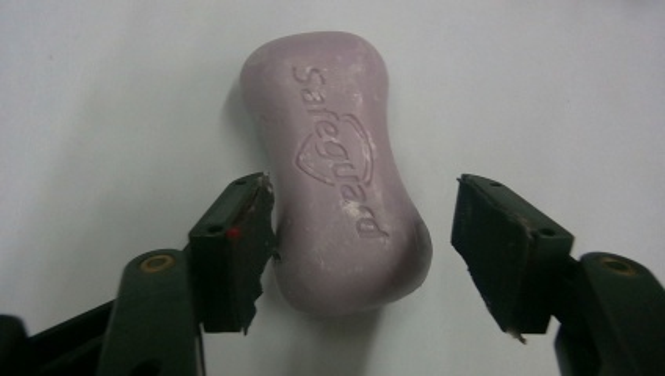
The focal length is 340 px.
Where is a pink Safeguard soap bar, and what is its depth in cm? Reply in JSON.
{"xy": [353, 245], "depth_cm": 8.7}
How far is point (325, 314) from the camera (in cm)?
8.9
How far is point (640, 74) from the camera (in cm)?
15.7
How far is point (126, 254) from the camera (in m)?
0.118
